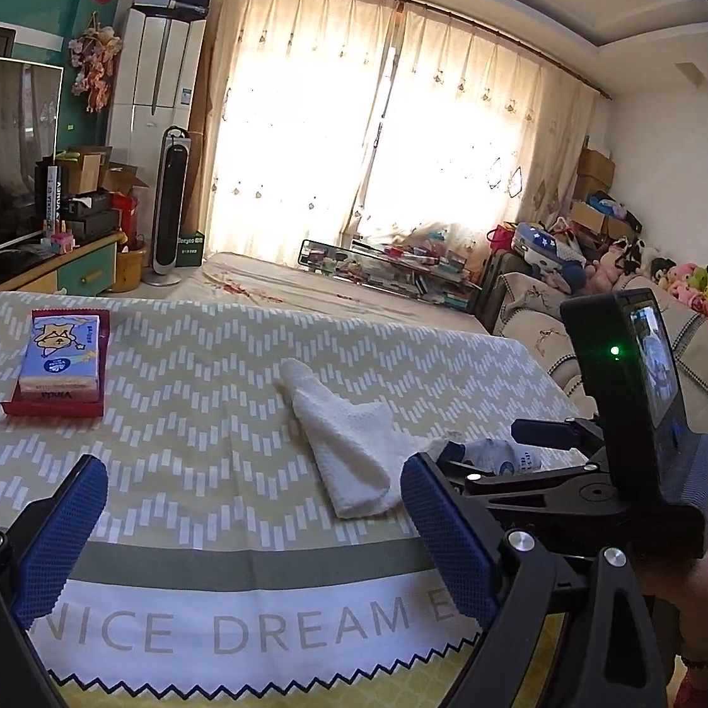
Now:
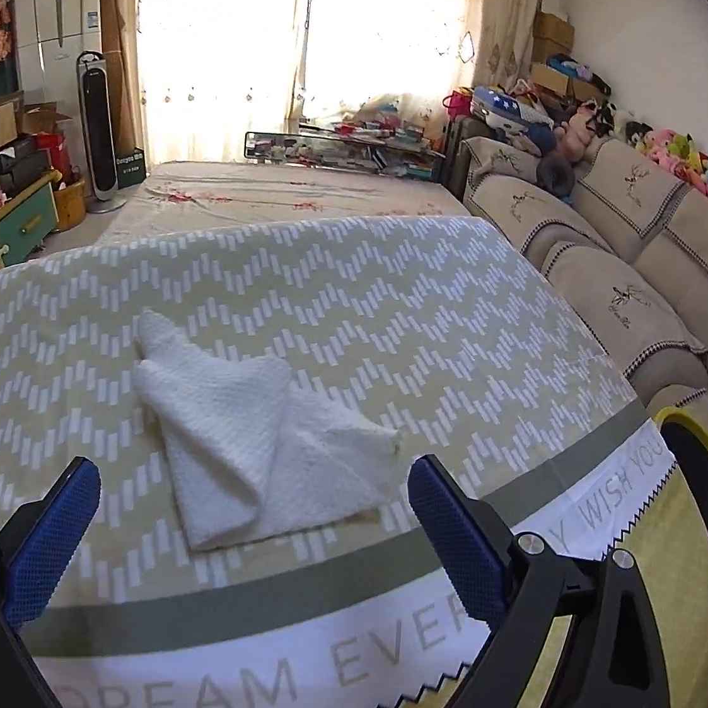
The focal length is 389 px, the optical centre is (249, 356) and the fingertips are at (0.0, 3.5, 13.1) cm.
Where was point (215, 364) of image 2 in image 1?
[343, 402]
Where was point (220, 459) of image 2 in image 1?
[362, 455]
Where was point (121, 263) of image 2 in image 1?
[265, 322]
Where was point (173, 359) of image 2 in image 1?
[316, 393]
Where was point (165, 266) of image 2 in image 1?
[298, 333]
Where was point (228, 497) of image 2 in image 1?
[363, 484]
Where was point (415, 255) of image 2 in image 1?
[468, 362]
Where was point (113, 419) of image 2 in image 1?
[265, 429]
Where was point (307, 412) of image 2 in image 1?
[400, 445]
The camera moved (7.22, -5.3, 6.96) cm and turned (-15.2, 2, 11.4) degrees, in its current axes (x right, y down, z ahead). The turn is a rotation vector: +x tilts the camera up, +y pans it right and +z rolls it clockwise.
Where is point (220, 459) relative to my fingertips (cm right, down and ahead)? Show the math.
Match in image 1: (362, 455)
Lens distortion: too large to triangulate
Depth ≈ 14.9 cm
Right of the camera ≈ -1.2 cm
Down from the camera ≈ 4.1 cm
Offset = (right, down, depth) - fingertips = (-1.2, 4.1, 14.9) - (0.0, 3.5, 13.1) = (-1.2, 0.6, 1.8) cm
If I closed now, would that point be between the fingertips? no
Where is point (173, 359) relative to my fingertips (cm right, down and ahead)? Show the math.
Match in image 1: (316, 393)
Lens distortion: small
Corrected for the turn = (316, 393) rotated by (15.2, -2, -11.4) degrees = (299, 277)
Disparity in x = 299 - 173 = 126 px
Pixels from centre = 299 - 249 = 50 px
Depth = (focal length * move right - pixels from centre * move ahead) / disparity = (389 * 7.22 - 50 * 6.96) / 126 = (2808.58 - 348) / 126 = 2460.58 / 126 = 19.5 cm
Right of the camera = (x - centre x) * depth / focal length = (173 - 249) * 19.5 / 389 = -3.8 cm
Down from the camera = (y - centre y) * depth / focal length = (359 - 356) * 19.5 / 389 = 0.2 cm
Offset = (right, down, depth) - fingertips = (-3.8, 0.2, 19.5) - (0.0, 3.5, 13.1) = (-3.8, -3.3, 6.4) cm
If I closed now, would that point be between the fingertips? no
